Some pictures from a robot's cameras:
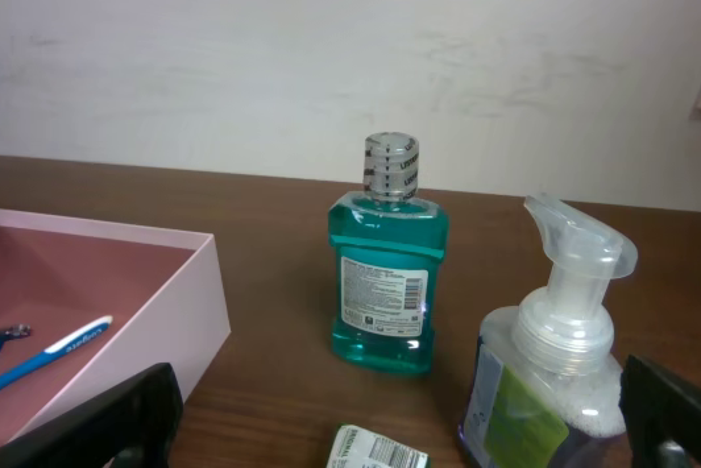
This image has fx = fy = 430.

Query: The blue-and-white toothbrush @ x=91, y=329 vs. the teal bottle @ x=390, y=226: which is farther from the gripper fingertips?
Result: blue-and-white toothbrush
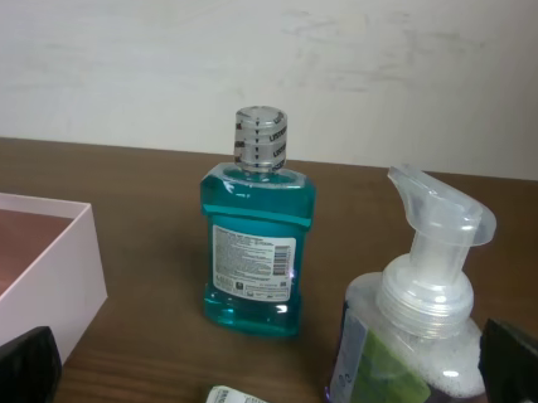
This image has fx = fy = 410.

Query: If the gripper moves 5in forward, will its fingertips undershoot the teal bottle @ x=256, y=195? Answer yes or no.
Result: yes
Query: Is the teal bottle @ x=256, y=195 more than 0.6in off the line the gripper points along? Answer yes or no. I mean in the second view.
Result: yes
